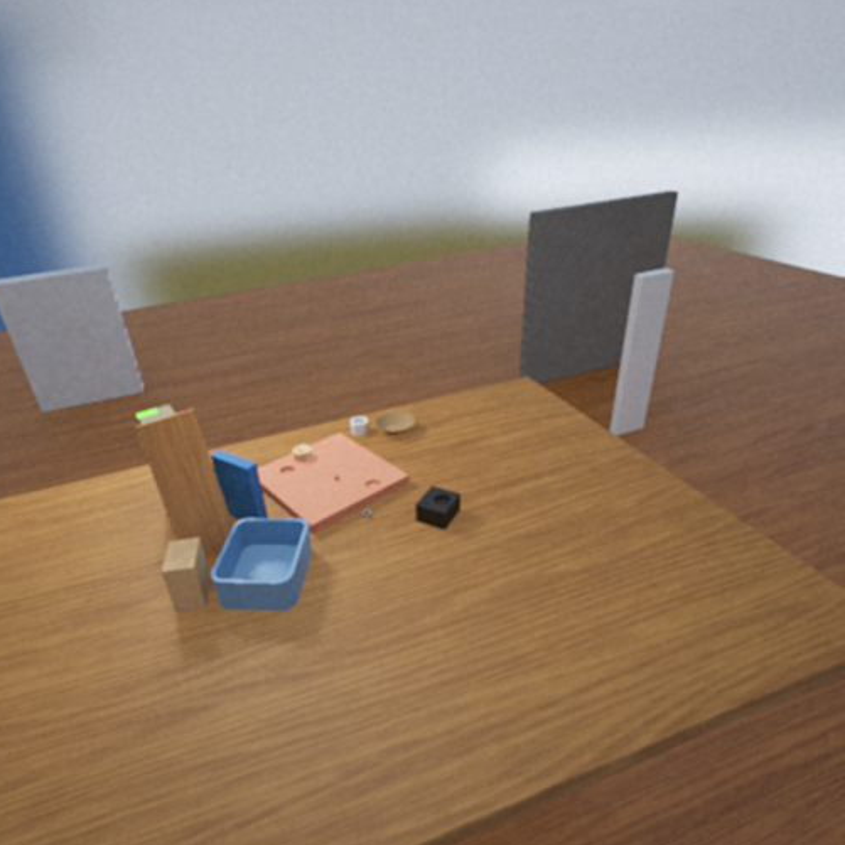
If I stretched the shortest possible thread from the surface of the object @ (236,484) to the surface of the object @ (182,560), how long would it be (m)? Roughly 0.125 m
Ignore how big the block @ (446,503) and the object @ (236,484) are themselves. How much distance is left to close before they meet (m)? Roughly 0.250 m
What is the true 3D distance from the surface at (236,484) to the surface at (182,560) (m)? Roughly 0.186 m
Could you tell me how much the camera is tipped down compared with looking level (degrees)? Roughly 29 degrees
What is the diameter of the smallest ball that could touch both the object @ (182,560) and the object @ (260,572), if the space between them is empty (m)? Roughly 0.017 m
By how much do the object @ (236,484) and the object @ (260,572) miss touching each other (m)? Roughly 0.037 m
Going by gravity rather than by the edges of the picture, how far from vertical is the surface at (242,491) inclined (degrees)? Roughly 0 degrees
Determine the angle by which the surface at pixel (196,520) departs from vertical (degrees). Roughly 22 degrees
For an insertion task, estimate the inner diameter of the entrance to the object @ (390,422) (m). Roughly 0.080 m
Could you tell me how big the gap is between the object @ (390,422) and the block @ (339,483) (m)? Roughly 0.064 m
